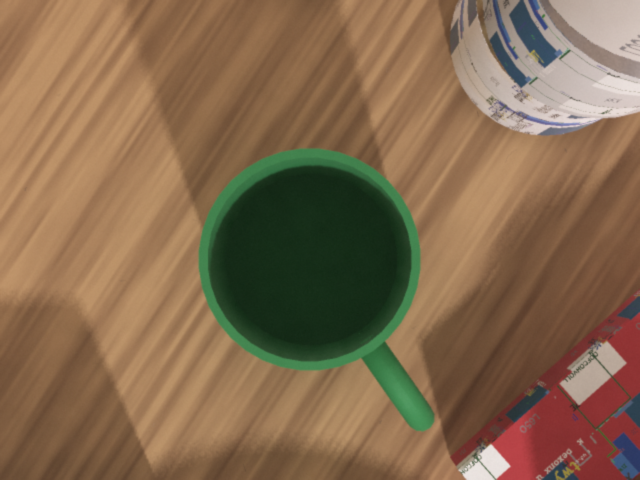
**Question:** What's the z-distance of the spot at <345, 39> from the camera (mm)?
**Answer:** 610 mm

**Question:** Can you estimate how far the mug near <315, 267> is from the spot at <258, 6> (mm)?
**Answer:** 104 mm

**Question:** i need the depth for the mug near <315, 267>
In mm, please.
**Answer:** 605 mm

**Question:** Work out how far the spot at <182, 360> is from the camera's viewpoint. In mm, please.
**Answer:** 609 mm

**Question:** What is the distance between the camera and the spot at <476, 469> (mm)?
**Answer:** 569 mm

